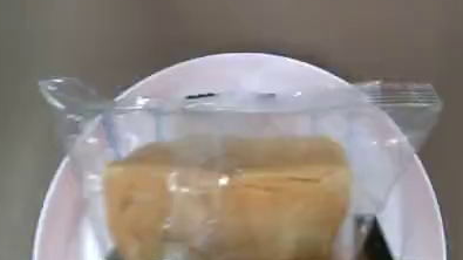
Measured from the fingertips, the white plate at (417, 218) is 90 mm away.
